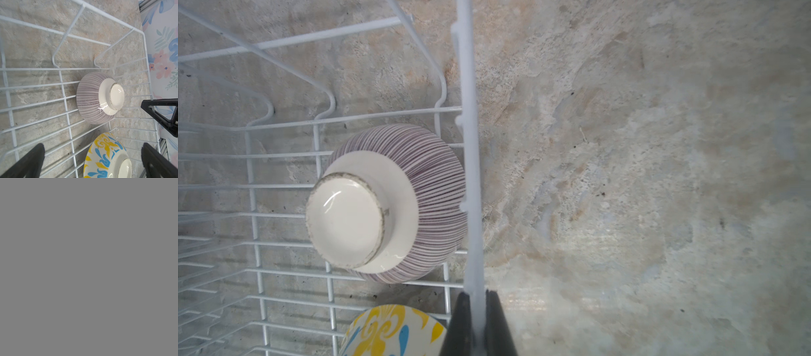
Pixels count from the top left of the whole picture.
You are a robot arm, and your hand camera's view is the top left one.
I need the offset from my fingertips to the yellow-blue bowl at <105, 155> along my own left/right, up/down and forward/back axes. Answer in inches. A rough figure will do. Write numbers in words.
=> One inch right / four inches down / two inches forward
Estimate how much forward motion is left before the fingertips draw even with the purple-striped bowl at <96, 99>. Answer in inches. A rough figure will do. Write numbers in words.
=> Four inches
